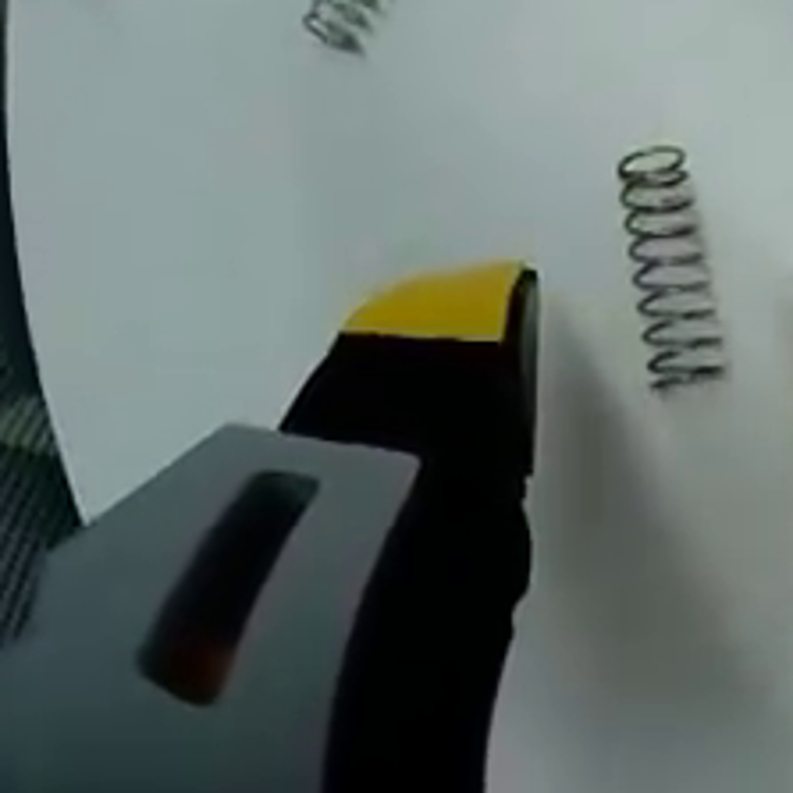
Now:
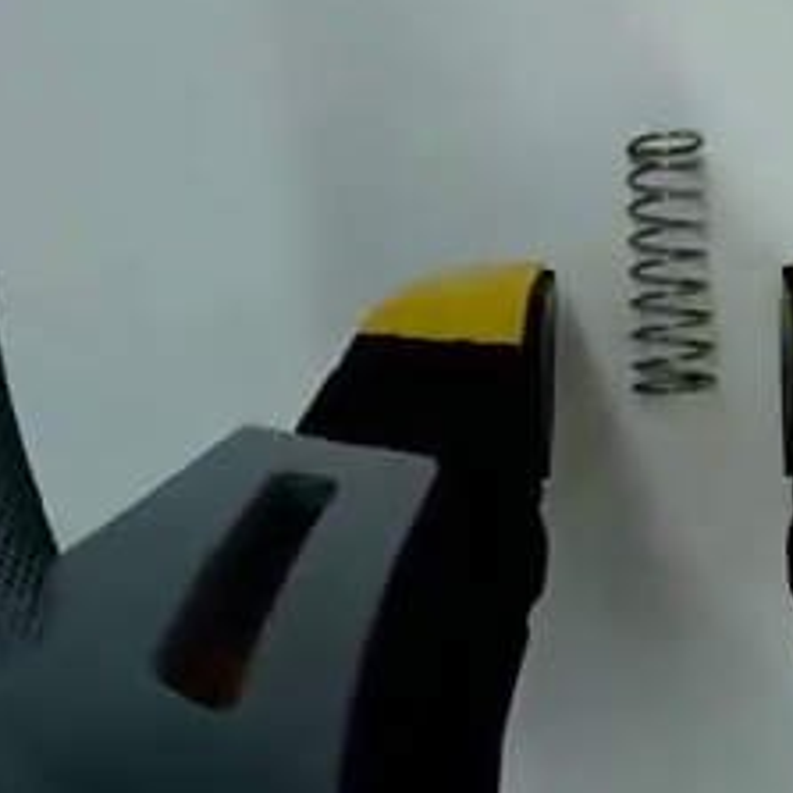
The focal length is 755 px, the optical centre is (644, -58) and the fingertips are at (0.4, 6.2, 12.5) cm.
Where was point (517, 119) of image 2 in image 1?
[514, 160]
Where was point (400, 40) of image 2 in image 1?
[397, 111]
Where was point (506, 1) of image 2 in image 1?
[493, 60]
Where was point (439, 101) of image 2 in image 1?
[441, 155]
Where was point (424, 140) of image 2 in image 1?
[432, 190]
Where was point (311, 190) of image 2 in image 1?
[332, 249]
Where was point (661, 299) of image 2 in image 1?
[664, 302]
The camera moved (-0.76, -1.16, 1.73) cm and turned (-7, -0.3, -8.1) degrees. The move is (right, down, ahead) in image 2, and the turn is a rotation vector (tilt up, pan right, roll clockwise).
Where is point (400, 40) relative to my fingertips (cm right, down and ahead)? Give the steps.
Match in image 1: (397, 111)
Lens distortion: significant, but it mostly cancels in the depth
Corrected for the turn = (397, 111) rotated by (7, 0.3, 8.1) degrees = (391, -19)
Parallax in y = -19 - 40 = -59 px
Pixels from centre = -19 - (-58) = 39 px
Depth = (focal length * move down - pixels from centre * move ahead) / parallax = (755 * (-1.16) - 39 * 1.73) / (-59) = (-875.8 - 67.47) / (-59) = -943.27 / (-59) = 16.0 cm
Right of the camera ≈ -5.4 cm
Down from the camera ≈ 2.2 cm
From the fingertips = (right, down, depth) - fingertips = (-5.4, 2.2, 16.0) - (0.4, 6.2, 12.5) = (-5.8, -4.0, 3.5) cm
Between the fingers? no
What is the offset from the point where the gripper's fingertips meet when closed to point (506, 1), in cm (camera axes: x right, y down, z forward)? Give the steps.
Match in image 1: (493, 60)
Lens distortion: small
Corrected for the turn = (493, 60) rotated by (7, 0.3, 8.1) degrees = (490, -55)
Parallax in y = -55 - 1 = -56 px
Pixels from centre = -55 - (-58) = 3 px
Depth = (focal length * move down - pixels from centre * move ahead) / parallax = (755 * (-1.16) - 3 * 1.73) / (-56) = (-875.8 - 5.19) / (-56) = -880.99 / (-56) = 15.7 cm
Right of the camera = (x - centre x) * depth / focal length = (506 - 644) * 15.7 / 755 = -2.9 cm
Down from the camera = (y - centre y) * depth / focal length = (1 - (-58)) * 15.7 / 755 = 1.2 cm
From the fingertips = (right, down, depth) - fingertips = (-2.9, 1.2, 15.7) - (0.4, 6.2, 12.5) = (-3.3, -5.0, 3.2) cm
Between the fingers? no
